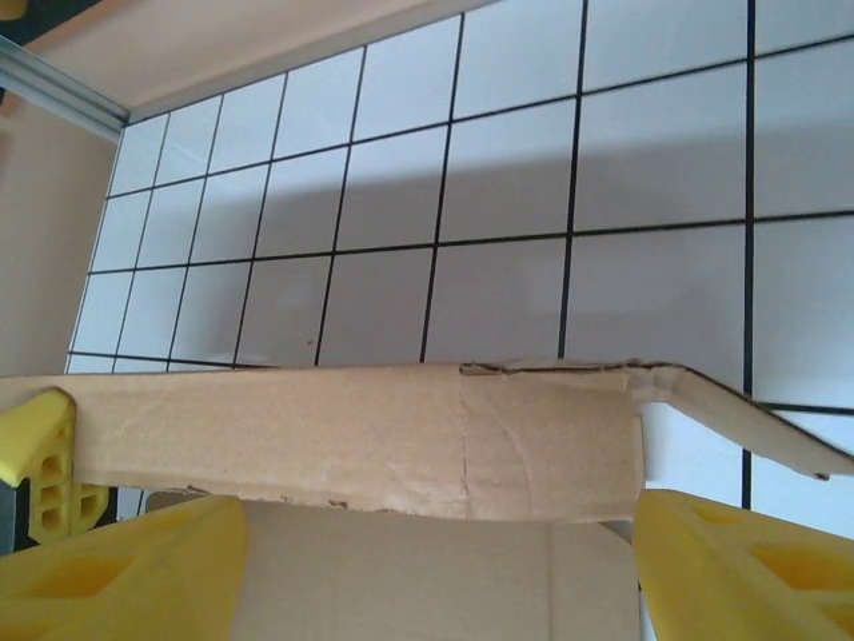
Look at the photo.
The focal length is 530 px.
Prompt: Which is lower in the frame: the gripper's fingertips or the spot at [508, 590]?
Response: The spot at [508, 590]

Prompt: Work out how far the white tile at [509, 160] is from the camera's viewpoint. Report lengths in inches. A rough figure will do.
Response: Approximately 15 inches

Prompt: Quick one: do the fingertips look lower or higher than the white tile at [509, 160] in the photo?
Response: Lower

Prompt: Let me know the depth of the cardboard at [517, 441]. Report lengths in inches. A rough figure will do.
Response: Approximately 6 inches

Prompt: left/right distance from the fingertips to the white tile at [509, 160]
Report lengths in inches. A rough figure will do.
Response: Right by 2 inches

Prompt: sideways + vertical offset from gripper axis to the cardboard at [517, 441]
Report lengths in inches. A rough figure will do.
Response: Right by 1 inch, then down by 1 inch

